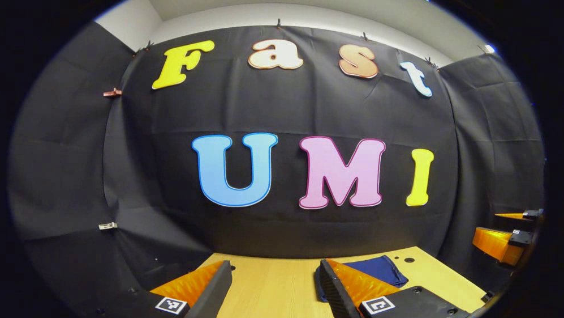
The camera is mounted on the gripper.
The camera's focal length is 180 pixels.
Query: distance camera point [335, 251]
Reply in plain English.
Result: I'd estimate 736 millimetres.
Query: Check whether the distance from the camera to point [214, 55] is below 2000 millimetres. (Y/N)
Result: Y
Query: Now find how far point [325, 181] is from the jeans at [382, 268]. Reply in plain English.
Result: They're about 511 millimetres apart.
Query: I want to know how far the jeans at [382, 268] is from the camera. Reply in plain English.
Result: About 546 millimetres from the camera.
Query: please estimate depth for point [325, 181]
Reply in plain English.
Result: I'd estimate 722 millimetres.
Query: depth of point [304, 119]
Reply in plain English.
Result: That's 726 millimetres.
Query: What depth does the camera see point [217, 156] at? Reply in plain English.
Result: Depth: 718 millimetres.
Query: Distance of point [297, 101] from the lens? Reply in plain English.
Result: Somewhere near 730 millimetres.
